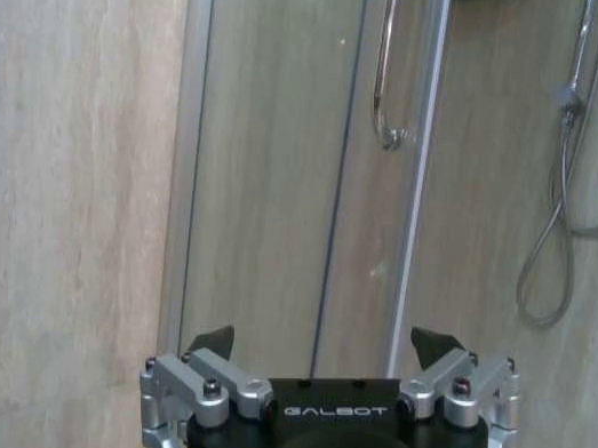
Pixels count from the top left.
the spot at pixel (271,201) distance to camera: 52.6 centimeters
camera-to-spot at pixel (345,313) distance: 41.3 centimeters
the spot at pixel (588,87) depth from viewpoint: 84.1 centimeters
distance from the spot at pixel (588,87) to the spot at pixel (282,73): 76.7 centimeters
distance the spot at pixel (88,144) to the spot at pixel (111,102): 6.3 centimeters
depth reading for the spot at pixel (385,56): 36.0 centimeters
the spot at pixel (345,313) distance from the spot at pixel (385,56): 20.7 centimeters
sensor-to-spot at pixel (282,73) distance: 51.6 centimeters
